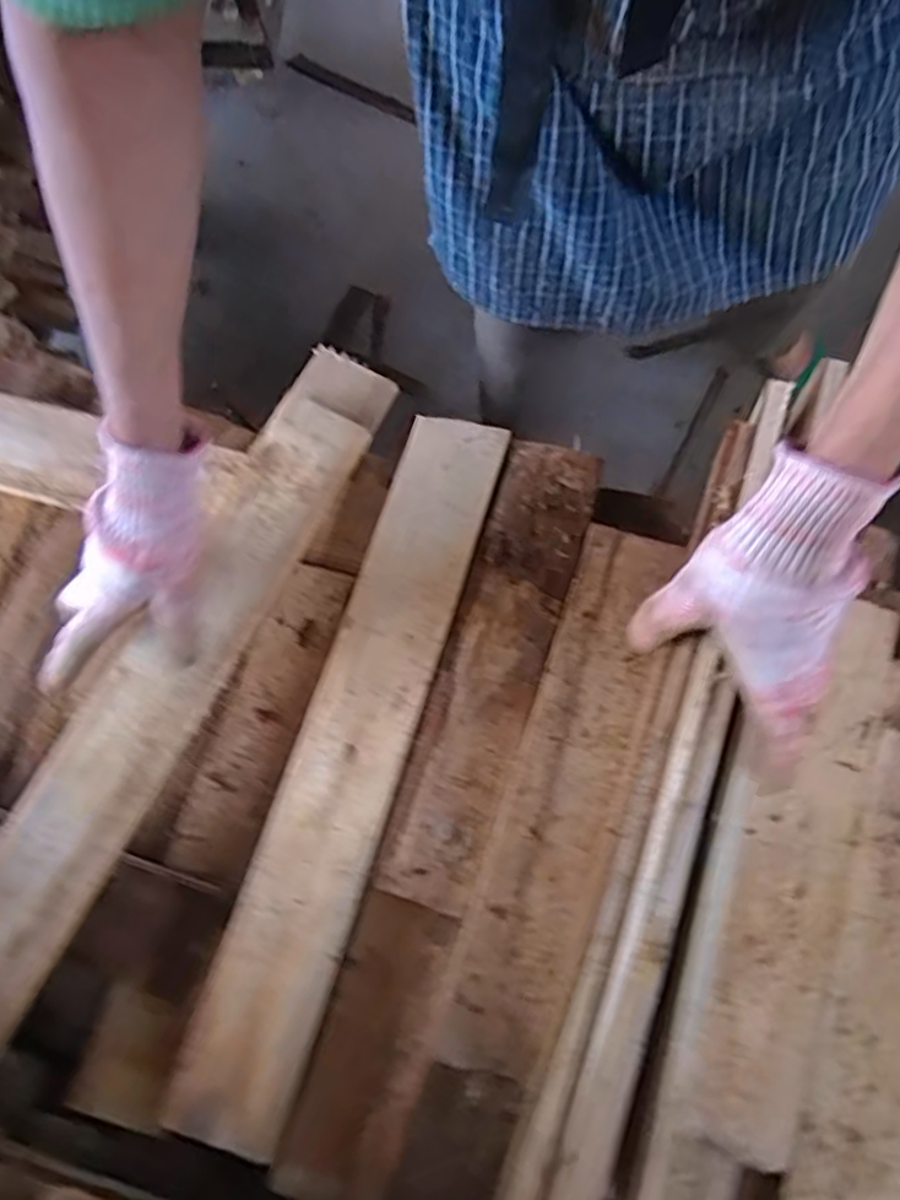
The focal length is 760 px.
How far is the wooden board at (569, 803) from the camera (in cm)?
49.4
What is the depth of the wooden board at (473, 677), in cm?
51.9
